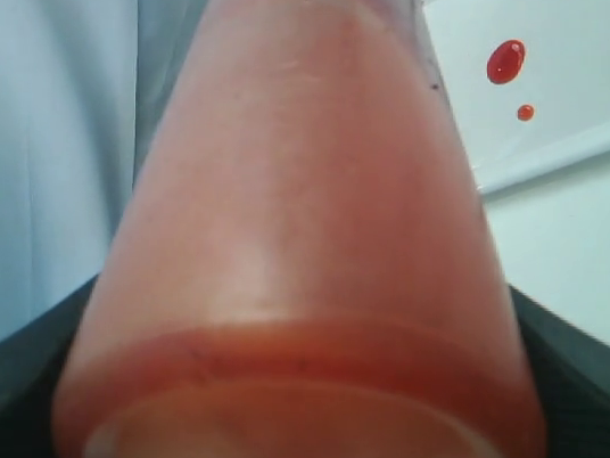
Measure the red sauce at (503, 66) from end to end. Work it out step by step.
Physical span ≈ 3.2 cm
Opposite edges: (495, 83), (516, 40)
Span in pixels = √((516 − 495)² + (83 − 40)²) = 48 px
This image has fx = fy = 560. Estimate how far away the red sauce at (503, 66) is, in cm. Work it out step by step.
Distance from the camera = focal length × physical span ÷ span in pixels = 560 × 3.2 ÷ 48 = 37.3 cm
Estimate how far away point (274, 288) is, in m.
0.070
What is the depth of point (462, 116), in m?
0.412
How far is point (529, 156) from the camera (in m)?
0.368
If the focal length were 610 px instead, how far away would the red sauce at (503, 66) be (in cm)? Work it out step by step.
Distance from the camera = focal length × physical span ÷ span in pixels = 610 × 3.2 ÷ 48 = 40.7 cm
